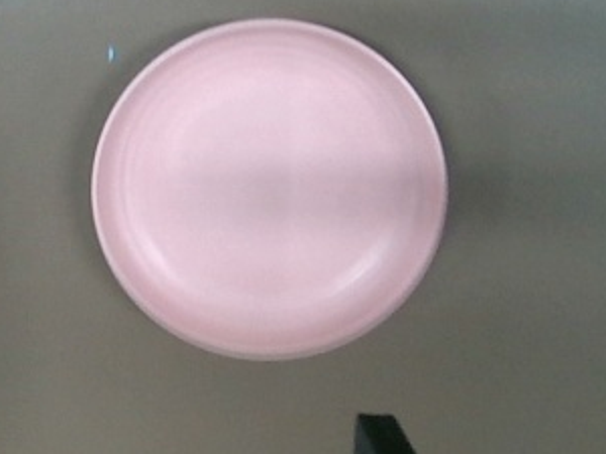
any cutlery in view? No, there's no cutlery in view.
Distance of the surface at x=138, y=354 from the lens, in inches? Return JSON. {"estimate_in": 19.6}
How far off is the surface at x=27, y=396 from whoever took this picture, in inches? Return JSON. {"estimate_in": 19.7}
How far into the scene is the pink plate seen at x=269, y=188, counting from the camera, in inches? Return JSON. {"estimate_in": 18.4}
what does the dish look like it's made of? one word Plastic
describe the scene An empty round pink plate sits on a plain grey-brown surface, seen from above. A small dark piece, likely part of the gripper, pokes in at the bottom edge, and there's a tiny bluish-white speck near the upper left.
